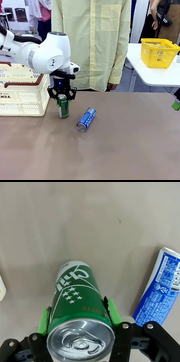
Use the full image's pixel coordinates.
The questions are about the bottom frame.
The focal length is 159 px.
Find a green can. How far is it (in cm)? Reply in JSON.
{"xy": [78, 292], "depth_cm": 13.3}
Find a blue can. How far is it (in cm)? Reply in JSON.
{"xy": [162, 288], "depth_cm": 19.1}
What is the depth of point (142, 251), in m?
0.220
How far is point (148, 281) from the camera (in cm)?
23.7
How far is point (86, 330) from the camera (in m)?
0.106
